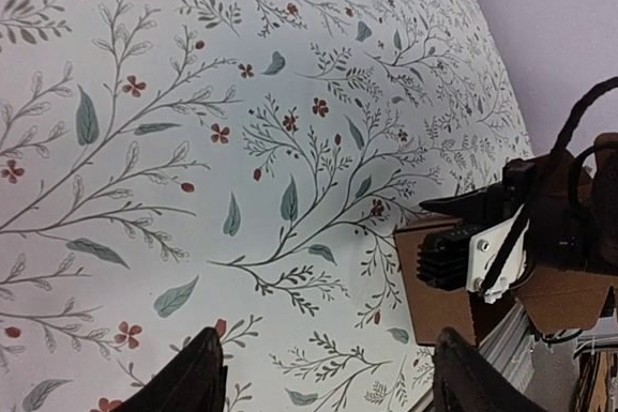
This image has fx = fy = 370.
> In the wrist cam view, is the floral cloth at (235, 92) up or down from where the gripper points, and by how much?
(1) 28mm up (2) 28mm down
1
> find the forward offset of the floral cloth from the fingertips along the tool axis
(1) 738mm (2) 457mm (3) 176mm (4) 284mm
3
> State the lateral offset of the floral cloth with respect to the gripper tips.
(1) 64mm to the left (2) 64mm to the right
1
